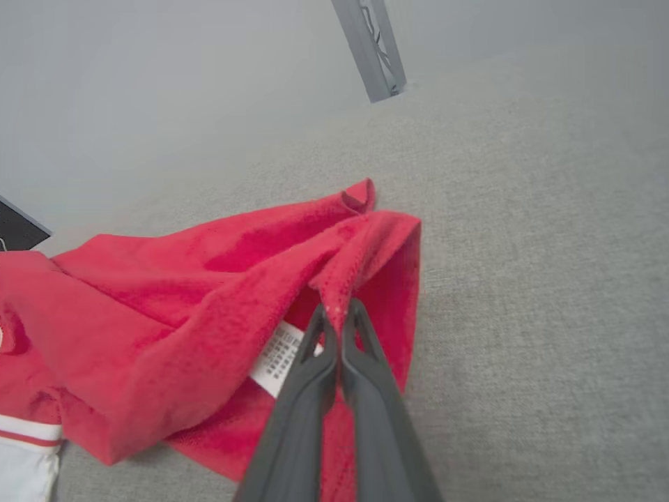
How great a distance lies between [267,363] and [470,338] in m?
0.077

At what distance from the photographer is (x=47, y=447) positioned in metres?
0.184

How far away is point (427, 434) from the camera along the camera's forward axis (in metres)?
0.117

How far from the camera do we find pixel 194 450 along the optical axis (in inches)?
5.55

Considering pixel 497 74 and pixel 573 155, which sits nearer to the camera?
pixel 573 155

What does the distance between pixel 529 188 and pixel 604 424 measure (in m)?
0.111

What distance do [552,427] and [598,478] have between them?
0.016 m

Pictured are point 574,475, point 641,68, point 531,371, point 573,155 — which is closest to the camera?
point 574,475

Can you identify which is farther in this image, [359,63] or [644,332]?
[359,63]

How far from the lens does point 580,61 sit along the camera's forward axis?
239mm

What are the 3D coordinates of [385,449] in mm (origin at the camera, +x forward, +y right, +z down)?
(55, 8, 32)

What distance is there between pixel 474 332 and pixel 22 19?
800 mm

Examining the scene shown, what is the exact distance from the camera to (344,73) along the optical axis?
55.5cm

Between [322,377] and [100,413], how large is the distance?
0.145 metres

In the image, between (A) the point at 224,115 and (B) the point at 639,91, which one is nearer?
(B) the point at 639,91

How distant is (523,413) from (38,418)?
0.824ft

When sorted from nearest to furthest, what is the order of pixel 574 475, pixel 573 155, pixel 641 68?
pixel 574 475 < pixel 573 155 < pixel 641 68

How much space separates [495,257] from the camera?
15.2 cm

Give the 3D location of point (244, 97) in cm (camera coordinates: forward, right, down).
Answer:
(60.0, -15.8, -27.0)

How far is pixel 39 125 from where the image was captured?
681 millimetres

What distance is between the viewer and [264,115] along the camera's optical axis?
2.039 feet

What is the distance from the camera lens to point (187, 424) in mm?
131

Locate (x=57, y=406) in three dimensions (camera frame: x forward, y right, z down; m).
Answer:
(0.190, -0.158, 0.089)
